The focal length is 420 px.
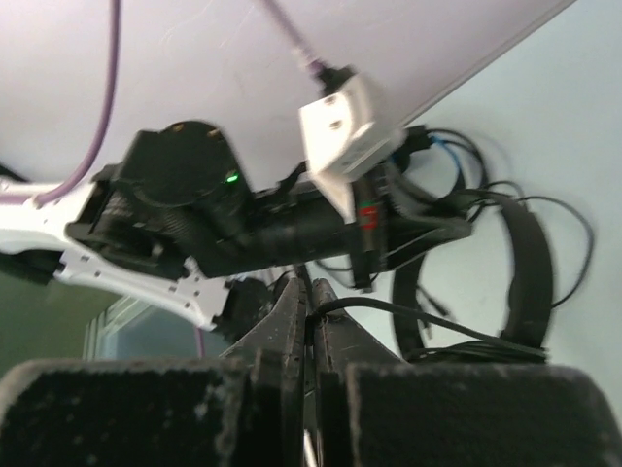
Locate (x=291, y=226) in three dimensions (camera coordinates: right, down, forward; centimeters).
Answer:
(-1.3, -0.5, 27.8)

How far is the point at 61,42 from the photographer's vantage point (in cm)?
56.7

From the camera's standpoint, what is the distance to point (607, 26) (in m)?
0.58

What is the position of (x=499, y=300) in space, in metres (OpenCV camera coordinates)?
(0.222, 0.079, 0.491)

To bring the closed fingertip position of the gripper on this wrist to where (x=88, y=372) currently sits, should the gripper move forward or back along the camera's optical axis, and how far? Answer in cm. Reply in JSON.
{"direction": "back", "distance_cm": 11.5}

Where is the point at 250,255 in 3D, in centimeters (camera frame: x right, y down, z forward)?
(-4.2, 1.5, 28.7)

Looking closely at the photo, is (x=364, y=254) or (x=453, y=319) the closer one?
(x=364, y=254)

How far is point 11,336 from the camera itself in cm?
142.1

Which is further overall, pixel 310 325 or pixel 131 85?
pixel 131 85

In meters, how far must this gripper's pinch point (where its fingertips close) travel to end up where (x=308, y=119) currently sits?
0.11

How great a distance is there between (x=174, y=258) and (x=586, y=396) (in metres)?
0.29

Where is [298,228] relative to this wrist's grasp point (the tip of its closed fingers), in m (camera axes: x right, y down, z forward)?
(-0.008, -0.022, 0.129)

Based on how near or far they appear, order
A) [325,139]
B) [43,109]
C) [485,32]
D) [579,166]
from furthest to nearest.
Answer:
1. [485,32]
2. [43,109]
3. [579,166]
4. [325,139]

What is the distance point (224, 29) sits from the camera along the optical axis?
60.9 centimetres

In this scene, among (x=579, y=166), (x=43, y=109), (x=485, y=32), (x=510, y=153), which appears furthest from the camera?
(x=485, y=32)

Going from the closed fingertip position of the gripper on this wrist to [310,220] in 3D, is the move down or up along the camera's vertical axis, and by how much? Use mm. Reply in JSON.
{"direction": "up", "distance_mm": 27}

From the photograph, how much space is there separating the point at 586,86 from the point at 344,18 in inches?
13.96

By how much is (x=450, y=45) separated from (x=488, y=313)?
1.558ft

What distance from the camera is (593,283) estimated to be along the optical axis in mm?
443

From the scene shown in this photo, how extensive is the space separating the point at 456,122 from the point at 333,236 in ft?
1.52

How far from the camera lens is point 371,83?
0.710 feet

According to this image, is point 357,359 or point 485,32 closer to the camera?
point 357,359

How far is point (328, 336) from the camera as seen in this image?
0.09 meters

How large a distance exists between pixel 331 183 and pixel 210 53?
497 mm

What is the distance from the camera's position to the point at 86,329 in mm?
1023

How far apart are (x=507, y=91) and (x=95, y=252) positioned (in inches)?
23.64

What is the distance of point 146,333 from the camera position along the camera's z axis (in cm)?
88.6
